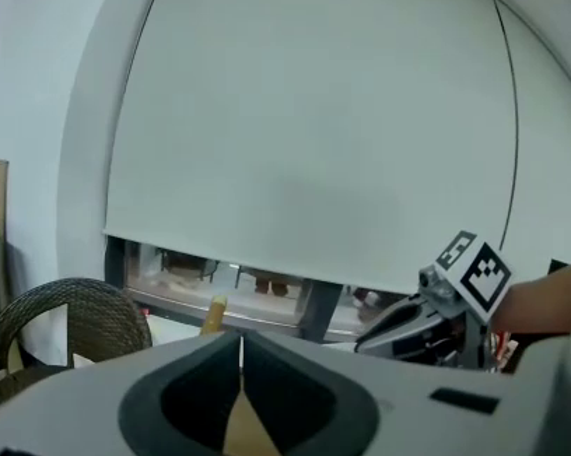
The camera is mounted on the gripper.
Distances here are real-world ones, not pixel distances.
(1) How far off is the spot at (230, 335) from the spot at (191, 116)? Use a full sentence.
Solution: Between the spot at (191, 116) and the spot at (230, 335), the distance is 71.8 cm.
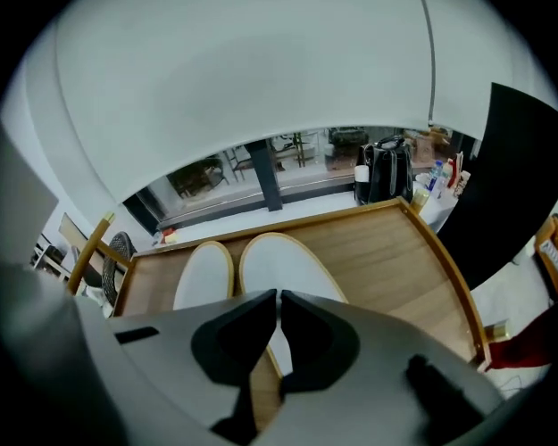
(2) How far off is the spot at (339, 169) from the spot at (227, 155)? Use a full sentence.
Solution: Between the spot at (227, 155) and the spot at (339, 169), the distance is 74.3 cm.
